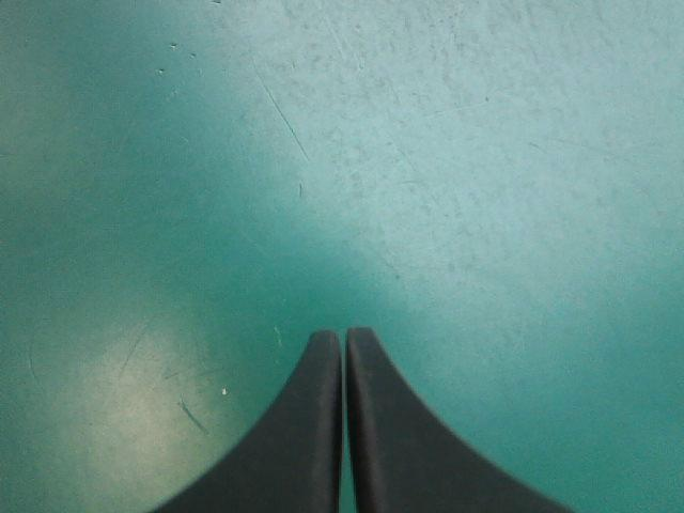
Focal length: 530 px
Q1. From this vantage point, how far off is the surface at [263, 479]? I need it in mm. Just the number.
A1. 65

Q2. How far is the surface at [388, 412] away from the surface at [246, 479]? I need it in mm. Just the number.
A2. 25

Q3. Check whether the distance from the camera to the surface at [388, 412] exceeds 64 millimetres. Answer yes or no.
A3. Yes.

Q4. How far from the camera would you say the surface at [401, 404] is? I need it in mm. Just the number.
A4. 84

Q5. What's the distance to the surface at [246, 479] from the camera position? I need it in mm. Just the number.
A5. 65

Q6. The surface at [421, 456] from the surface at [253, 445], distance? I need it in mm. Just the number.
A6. 23

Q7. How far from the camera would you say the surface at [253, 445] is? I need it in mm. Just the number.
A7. 74

